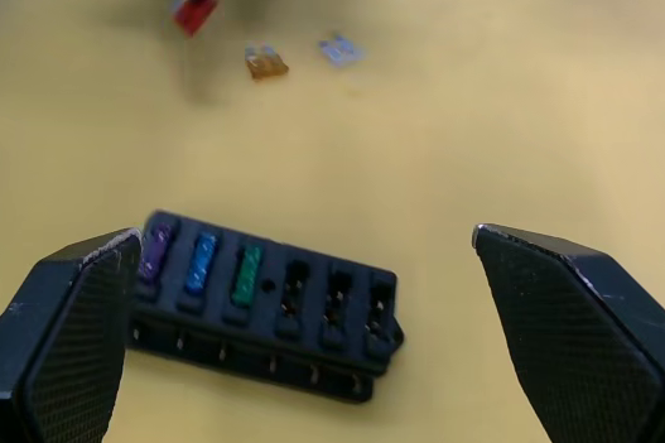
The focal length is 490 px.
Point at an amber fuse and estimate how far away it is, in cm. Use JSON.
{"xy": [265, 62], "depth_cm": 24.1}
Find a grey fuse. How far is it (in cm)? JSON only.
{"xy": [340, 49], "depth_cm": 25.8}
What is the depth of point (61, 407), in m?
0.063
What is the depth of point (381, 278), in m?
0.174
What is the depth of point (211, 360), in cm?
16.6
